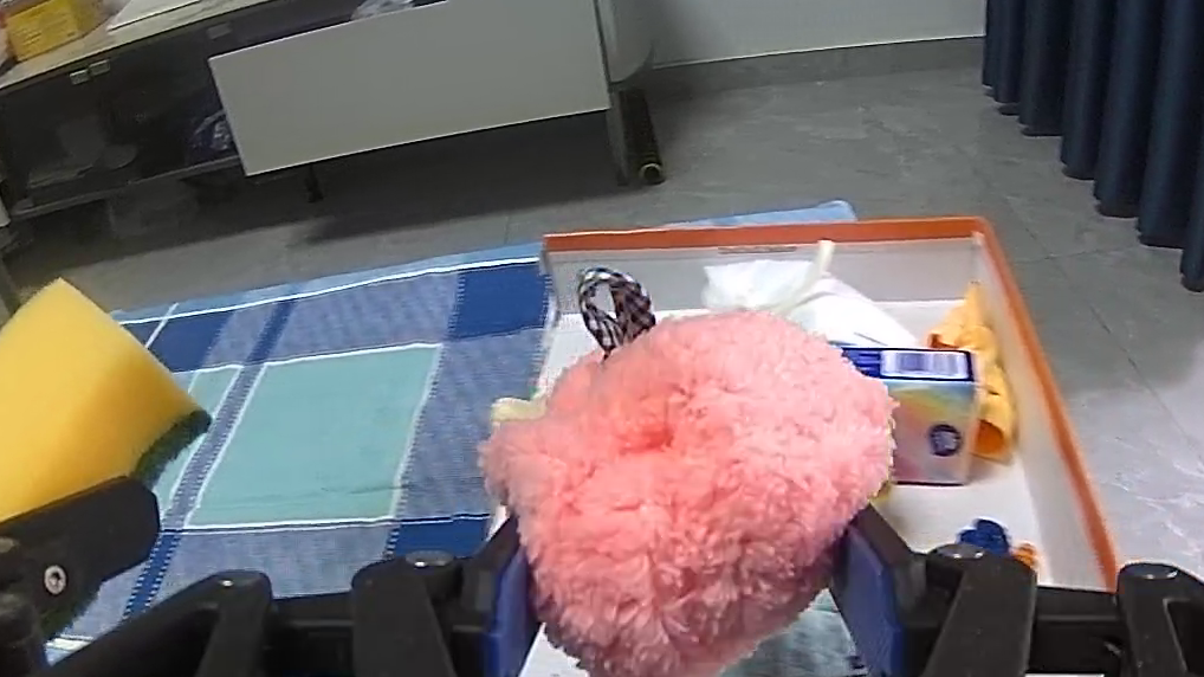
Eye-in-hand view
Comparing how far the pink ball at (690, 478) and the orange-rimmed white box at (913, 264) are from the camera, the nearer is the pink ball.
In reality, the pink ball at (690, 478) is 5.7cm wide.
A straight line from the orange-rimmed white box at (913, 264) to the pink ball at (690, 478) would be 35.2cm long.
